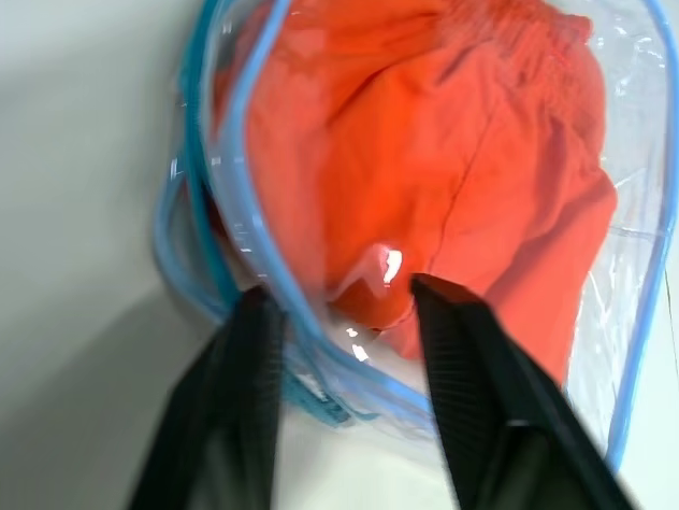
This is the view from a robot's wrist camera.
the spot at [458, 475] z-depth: 0.074 m
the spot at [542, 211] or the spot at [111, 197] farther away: The spot at [542, 211]
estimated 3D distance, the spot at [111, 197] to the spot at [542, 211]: 0.158 m
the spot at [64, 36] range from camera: 0.097 m
